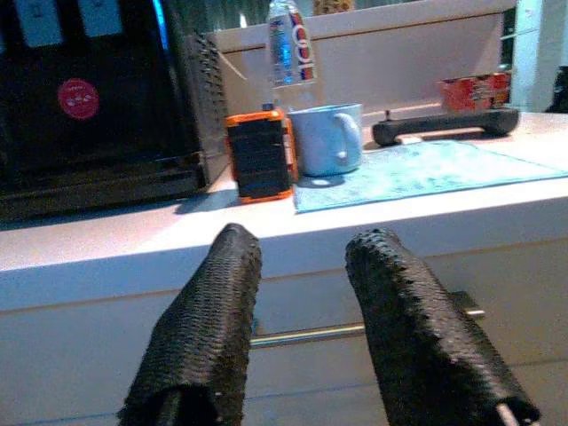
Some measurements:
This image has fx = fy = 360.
How far does pixel (184, 297) lie from the point of view of this shot, in m? Number only.
0.069

How far does pixel (293, 224) lie from the point of view of this shot, in m? Number only.
0.287

How far does the bottle at (289, 50) lie from the point of view of this shot, in m? Number only.
0.613

How far does pixel (63, 267) lie from the point of view of this shot, in m? Number only.
0.281

How far does pixel (343, 117) lie from the point of view of this shot, in m? Number only.
0.380

How far does pixel (74, 127) lie from the point of view of this shot, in m? Number only.
0.396

Pixel (304, 267) is it farther from camera than pixel (3, 241)? True or false?
false

Distance, the bottle at (289, 50) to pixel (74, 127), in m? Number only.
0.375

